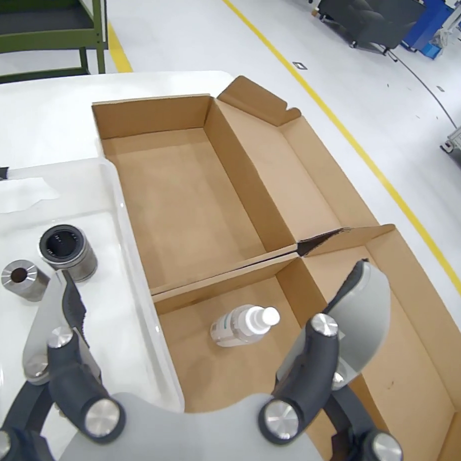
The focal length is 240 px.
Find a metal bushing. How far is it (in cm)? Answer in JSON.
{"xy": [20, 277], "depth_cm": 26.6}
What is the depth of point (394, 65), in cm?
252.1
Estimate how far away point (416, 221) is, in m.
1.428
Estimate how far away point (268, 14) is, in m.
2.272
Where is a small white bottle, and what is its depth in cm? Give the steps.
Pixel: (241, 325)
Edges: (239, 307), (251, 343)
Span in pixels = sqrt((251 - 239)**2 + (343 - 307)**2) = 38 px
Physical span ~ 3.8 cm
Distance = focal length * physical span / span in pixels = 240 * 3.8 / 38 = 24.0 cm
